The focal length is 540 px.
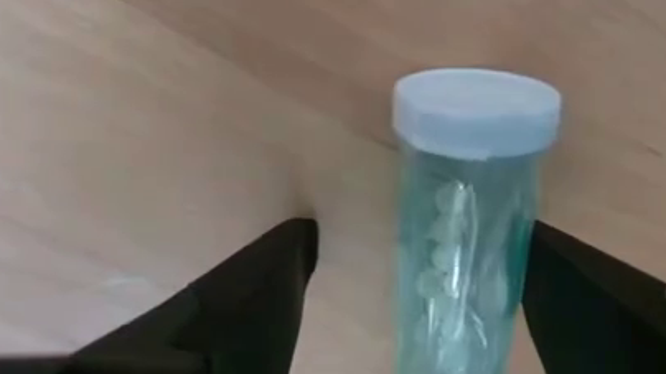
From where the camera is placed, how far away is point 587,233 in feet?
0.369

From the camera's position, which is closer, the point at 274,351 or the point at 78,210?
the point at 274,351

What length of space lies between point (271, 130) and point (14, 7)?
4.7 cm

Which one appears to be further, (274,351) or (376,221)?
(376,221)

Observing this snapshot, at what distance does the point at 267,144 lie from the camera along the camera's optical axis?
0.326ft

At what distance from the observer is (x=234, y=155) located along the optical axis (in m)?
0.100

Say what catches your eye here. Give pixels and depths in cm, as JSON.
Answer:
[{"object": "pale green medicine bottle", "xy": [469, 238], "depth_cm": 9.9}]

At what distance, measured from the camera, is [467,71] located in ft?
0.311

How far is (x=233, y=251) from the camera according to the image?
10.9cm

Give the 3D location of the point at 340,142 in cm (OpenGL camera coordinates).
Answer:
(0.2, 0.9, -10.0)

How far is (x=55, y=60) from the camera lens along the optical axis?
9.2 cm

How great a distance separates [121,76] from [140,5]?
1.3cm

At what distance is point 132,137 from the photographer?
0.098 m

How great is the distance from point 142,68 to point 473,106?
5.8cm

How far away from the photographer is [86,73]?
0.093m

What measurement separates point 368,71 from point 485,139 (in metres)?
0.024

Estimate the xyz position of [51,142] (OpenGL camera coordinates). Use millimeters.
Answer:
(-51, 8, -98)
